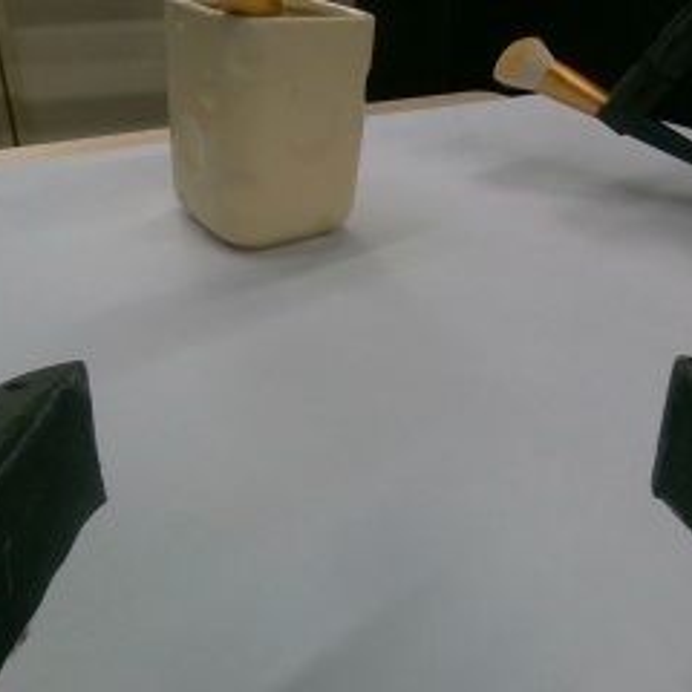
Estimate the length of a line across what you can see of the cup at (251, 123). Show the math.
Actual size ≈ 9.6 cm
Endpoints: (171, 123), (361, 123)
Size in the image = 361 - 171 = 190 px
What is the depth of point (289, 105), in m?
0.28
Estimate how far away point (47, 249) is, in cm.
30.9
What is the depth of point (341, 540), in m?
0.18
